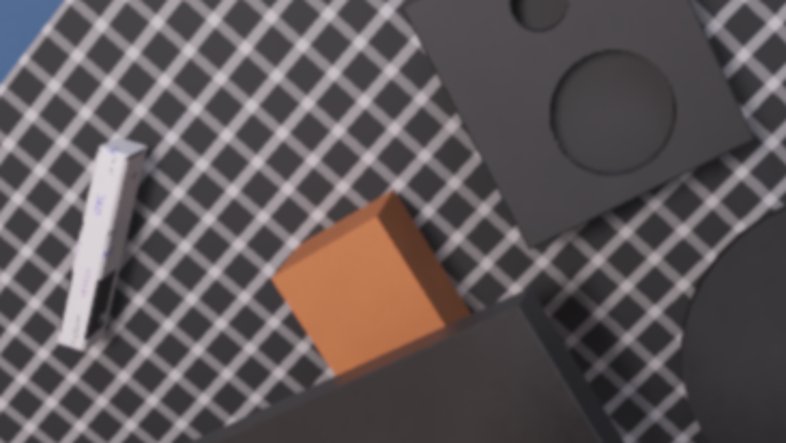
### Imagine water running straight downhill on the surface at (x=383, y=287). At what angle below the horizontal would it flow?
About 0°

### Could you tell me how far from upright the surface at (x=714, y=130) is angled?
About 90°

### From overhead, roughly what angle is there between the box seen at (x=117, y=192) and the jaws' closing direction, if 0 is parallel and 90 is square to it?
About 72°

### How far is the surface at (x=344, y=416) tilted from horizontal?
About 17°

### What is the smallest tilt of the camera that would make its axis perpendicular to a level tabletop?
About 15°

